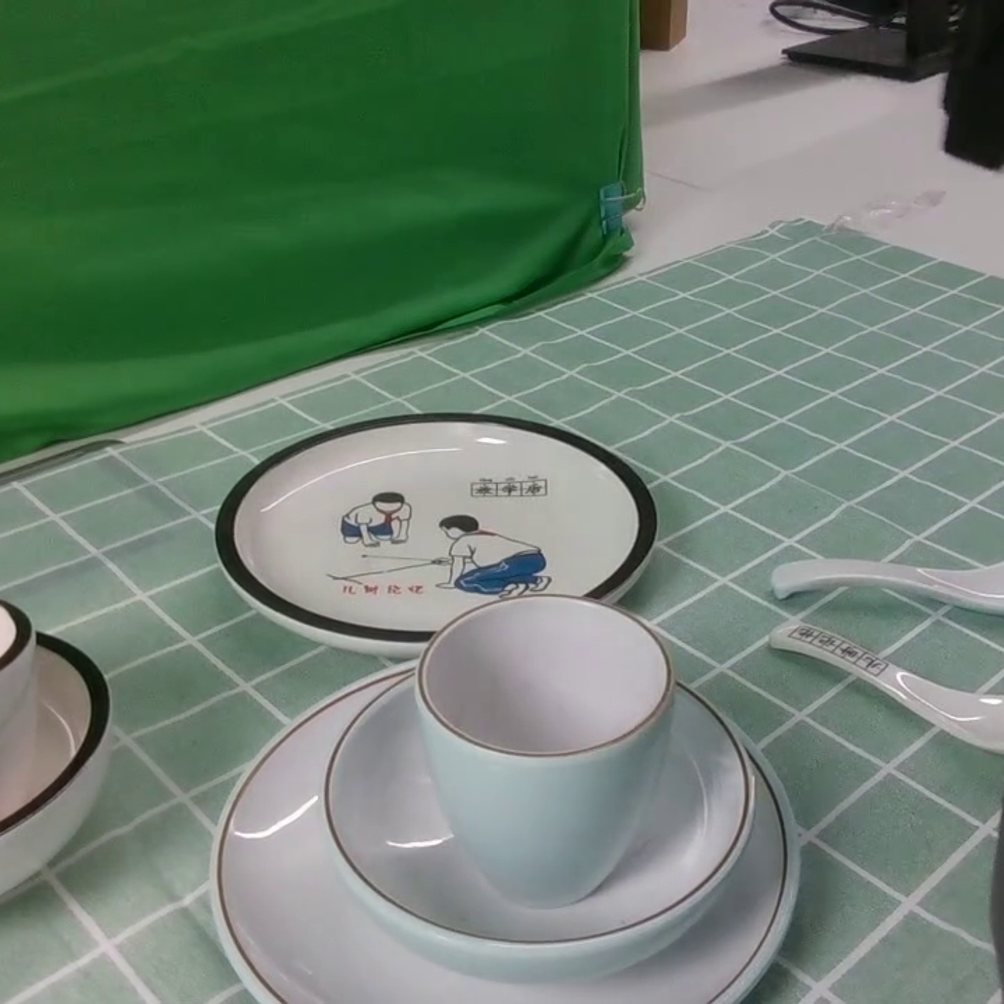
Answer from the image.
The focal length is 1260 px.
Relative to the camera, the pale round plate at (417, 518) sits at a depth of 583mm.
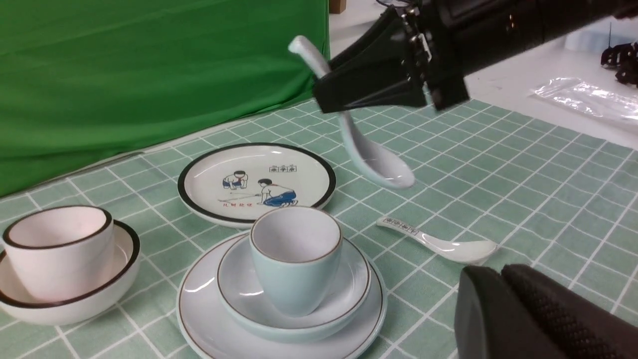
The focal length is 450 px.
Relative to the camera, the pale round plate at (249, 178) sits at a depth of 584mm.
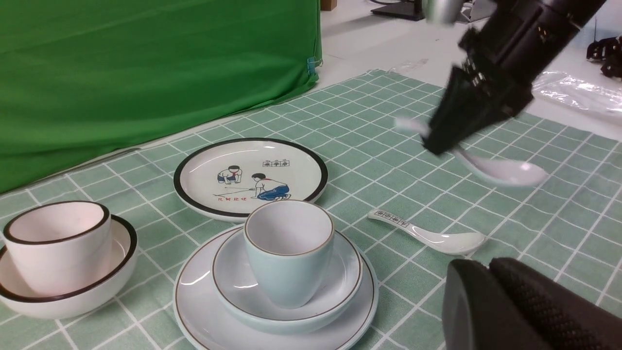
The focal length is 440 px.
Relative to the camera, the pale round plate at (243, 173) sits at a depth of 584mm.
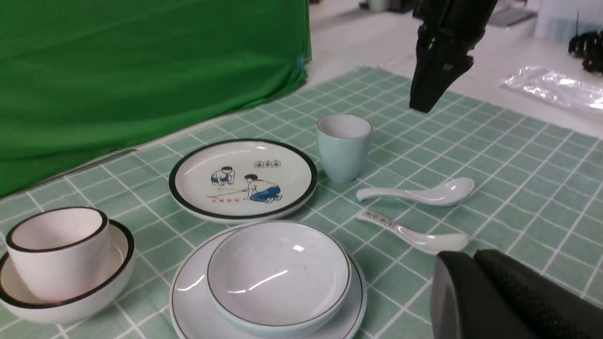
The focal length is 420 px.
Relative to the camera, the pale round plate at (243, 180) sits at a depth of 574mm.
